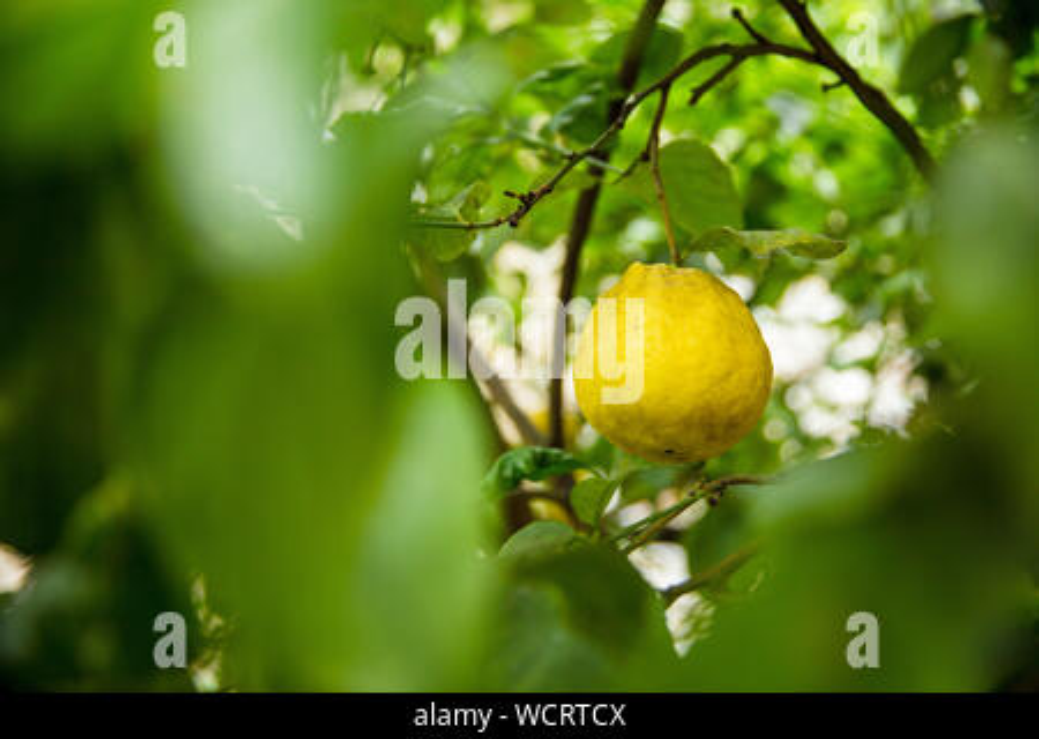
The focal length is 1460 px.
Input: Compare the depth of the dark green leaf located at [770, 243] and the spot at pixel [51, 116]; which is closer to the camera?
Output: spot at pixel [51, 116]
Input: How far does the yellow lemon located at [673, 366] lie from the point of view of this shot, in metres? Just the number.
Output: 0.600
Input: So how far is the dark green leaf located at [770, 243] from the spot at pixel [51, 116], in metres? Just the number.
Output: 0.300
Input: Estimate the distance from the camera to the spot at pixel [58, 49]. Measure in metres. Just the number.
Output: 0.344
Input: I want to know how far the spot at pixel [301, 379] is from the yellow lemon located at [673, 366]. Measure in metres. Just the number.
Output: 0.291
Input: What depth would a depth sensor at the camera report for the spot at pixel [363, 382], in metres? Just the number.
Output: 0.334
Input: Where along the depth axis is the spot at pixel [301, 379], counting from the camera, in metres? Just the number.
Output: 0.332
